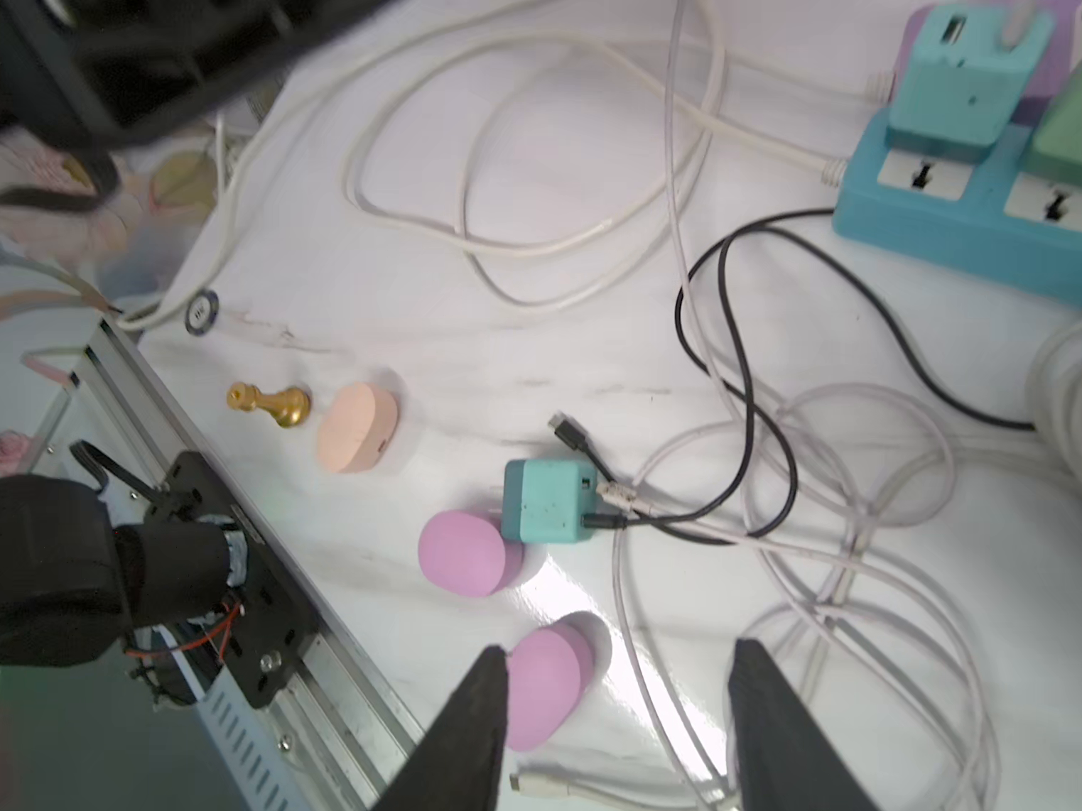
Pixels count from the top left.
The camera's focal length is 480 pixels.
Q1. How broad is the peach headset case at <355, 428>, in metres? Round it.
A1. 0.04

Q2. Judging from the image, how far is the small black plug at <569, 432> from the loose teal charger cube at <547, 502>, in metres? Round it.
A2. 0.04

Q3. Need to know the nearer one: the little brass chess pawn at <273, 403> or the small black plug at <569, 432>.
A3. small black plug

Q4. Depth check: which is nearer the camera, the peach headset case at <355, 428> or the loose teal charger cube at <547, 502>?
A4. loose teal charger cube

